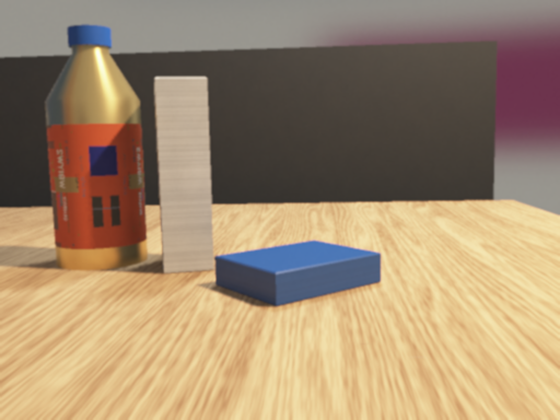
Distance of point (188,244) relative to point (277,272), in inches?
4 in

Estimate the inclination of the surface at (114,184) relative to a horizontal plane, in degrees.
90 degrees

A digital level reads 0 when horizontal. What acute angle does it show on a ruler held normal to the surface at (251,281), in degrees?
0 degrees

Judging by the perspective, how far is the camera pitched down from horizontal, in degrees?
7 degrees

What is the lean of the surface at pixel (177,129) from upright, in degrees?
0 degrees

